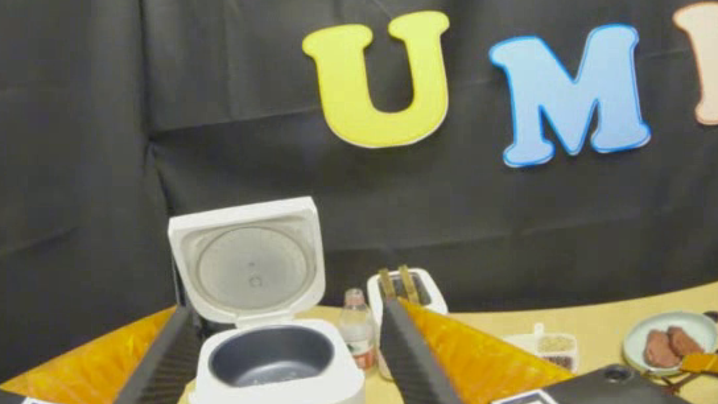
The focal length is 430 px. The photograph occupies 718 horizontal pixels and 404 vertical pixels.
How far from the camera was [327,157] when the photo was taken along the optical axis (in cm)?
102.7

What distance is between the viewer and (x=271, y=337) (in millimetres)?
740

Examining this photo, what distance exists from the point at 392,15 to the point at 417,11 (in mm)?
62

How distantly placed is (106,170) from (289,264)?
24.39 inches

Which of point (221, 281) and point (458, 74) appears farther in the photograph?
point (458, 74)

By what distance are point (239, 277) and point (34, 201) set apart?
537 mm

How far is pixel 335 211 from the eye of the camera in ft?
3.49

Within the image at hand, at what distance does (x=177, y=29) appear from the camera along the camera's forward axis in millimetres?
1048

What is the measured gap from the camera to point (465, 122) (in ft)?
3.02

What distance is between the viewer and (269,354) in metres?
0.74

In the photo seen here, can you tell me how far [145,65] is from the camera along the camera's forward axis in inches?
43.18

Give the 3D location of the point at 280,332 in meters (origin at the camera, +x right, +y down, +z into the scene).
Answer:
(-0.133, 0.279, 0.743)

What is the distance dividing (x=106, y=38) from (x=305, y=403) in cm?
113.3

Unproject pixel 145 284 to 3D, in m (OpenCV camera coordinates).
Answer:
(-0.585, 0.294, 1.076)

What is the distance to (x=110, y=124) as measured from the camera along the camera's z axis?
3.205 ft

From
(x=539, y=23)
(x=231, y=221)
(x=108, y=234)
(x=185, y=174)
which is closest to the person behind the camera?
(x=231, y=221)

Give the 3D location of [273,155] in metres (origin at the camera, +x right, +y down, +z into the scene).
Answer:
(-0.217, -0.134, 1.056)

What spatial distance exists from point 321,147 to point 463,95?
371mm

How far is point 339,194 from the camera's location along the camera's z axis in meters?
1.05

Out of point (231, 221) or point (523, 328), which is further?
point (523, 328)

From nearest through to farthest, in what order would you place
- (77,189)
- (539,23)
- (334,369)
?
1. (334,369)
2. (539,23)
3. (77,189)

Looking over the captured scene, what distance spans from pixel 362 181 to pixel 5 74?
912mm

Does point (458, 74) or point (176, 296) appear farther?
point (176, 296)
